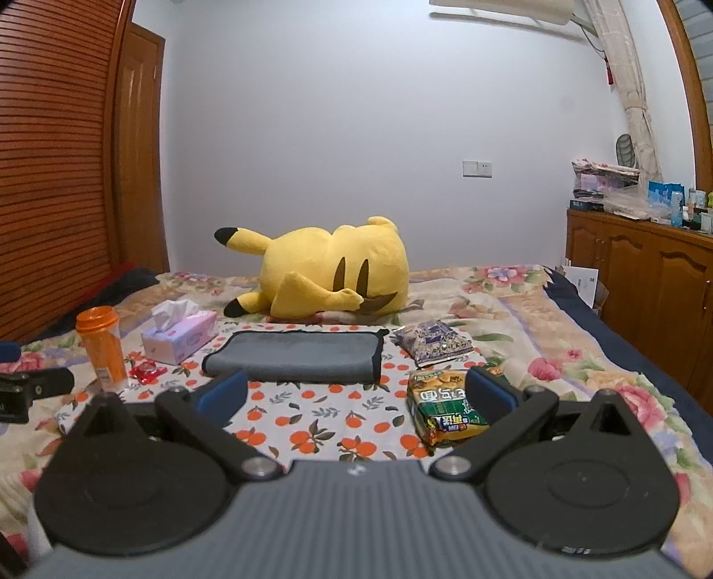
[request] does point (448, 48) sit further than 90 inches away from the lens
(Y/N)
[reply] N
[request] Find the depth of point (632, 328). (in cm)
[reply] About 110.1 centimetres.
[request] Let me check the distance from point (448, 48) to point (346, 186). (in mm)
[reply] Somewhere around 1083 millimetres.
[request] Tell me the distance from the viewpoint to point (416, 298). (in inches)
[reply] Roughly 37.7 inches from the viewpoint.
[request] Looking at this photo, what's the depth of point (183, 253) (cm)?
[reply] 203.9 centimetres.
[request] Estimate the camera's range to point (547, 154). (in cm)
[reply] The depth is 162.0 centimetres.
